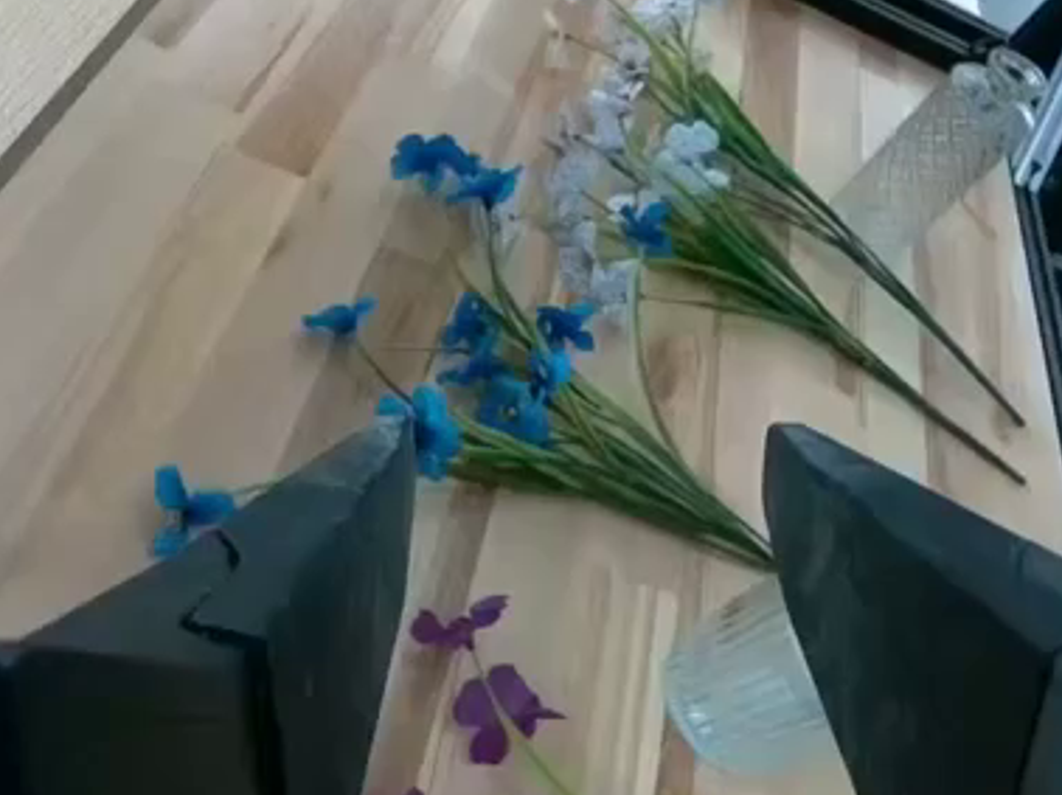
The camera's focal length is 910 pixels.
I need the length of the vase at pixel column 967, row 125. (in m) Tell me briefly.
Estimated 0.130 metres.

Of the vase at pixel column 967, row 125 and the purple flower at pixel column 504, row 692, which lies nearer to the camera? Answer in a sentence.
It looks like the purple flower is nearer.

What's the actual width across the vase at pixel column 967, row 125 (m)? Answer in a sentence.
It measures about 0.052 metres.

